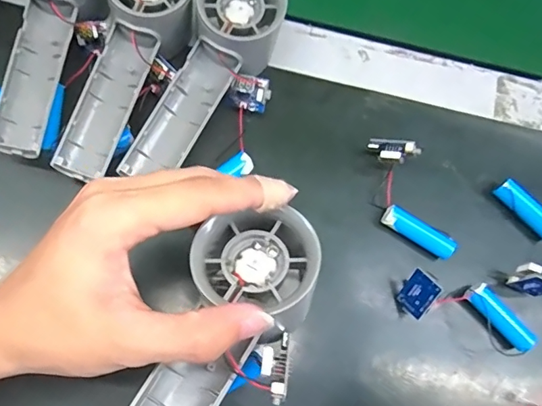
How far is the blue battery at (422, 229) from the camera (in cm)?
32.4
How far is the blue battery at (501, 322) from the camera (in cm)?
31.4
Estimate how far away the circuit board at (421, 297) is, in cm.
30.4
